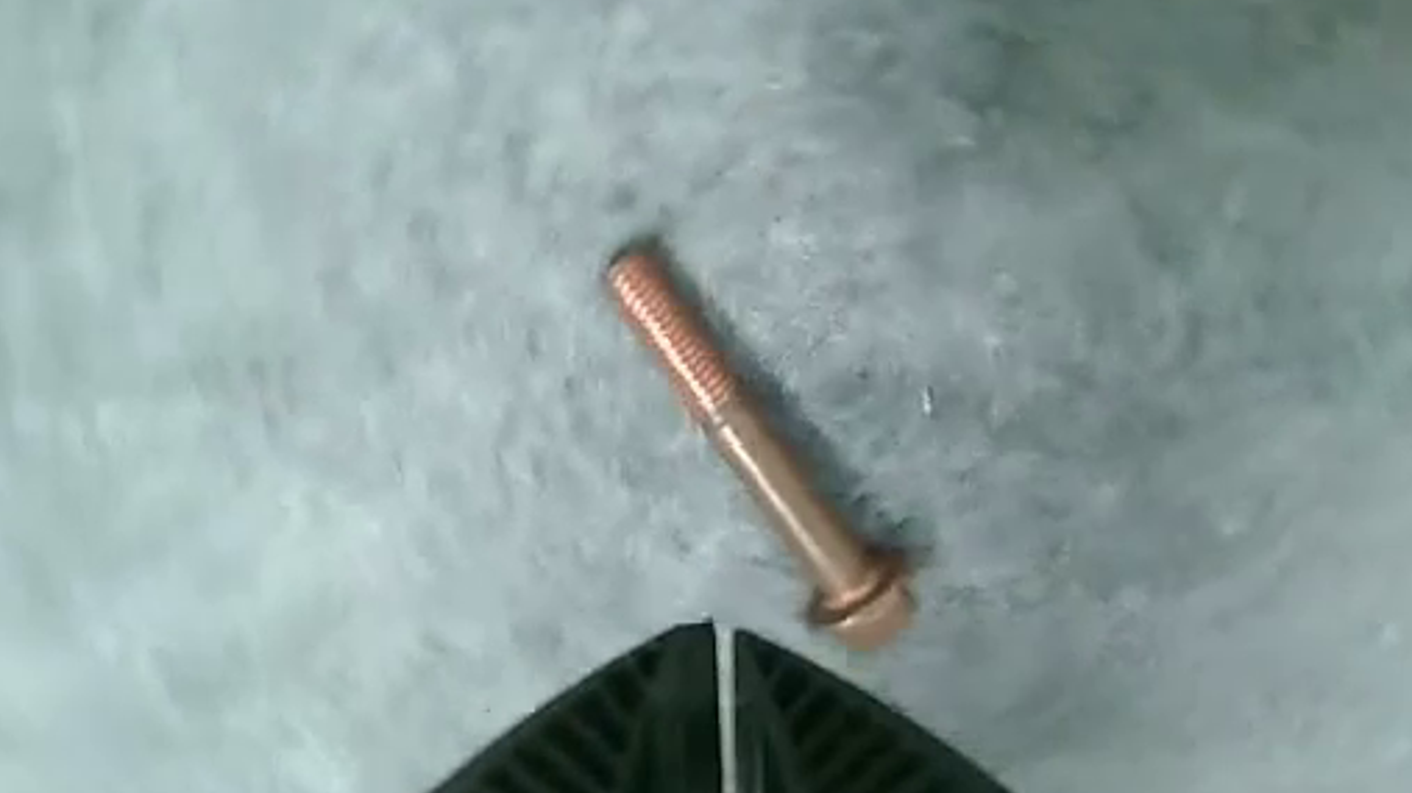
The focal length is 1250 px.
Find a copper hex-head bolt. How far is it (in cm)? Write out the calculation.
Pixel: (861, 599)
Opposite edges: (647, 246), (887, 640)
Size in the image = √((887 - 647)² + (640 - 246)²) = 461 px
Physical size ≈ 8.0 cm
Distance = focal length · physical size / size in the image = 1250 · 8.0 / 461 = 21.7 cm
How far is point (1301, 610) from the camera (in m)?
0.225
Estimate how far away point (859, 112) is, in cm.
18.9
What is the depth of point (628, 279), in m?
0.196
